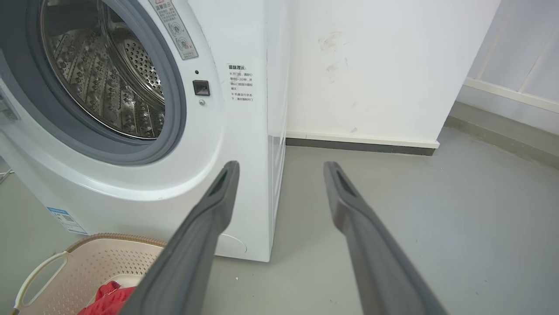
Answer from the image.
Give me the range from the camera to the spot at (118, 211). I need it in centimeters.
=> 50.5
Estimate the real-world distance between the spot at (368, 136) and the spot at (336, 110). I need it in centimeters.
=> 19.4
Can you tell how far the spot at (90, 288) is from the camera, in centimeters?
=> 49.2
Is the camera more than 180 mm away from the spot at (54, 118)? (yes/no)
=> Yes
